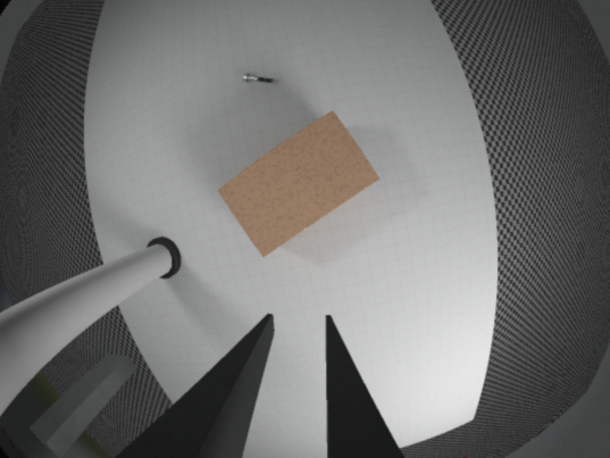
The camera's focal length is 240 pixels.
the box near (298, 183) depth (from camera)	33.7 centimetres
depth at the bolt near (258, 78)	39.4 centimetres
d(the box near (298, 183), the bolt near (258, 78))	24.5 centimetres
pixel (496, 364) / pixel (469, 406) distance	121.8 centimetres
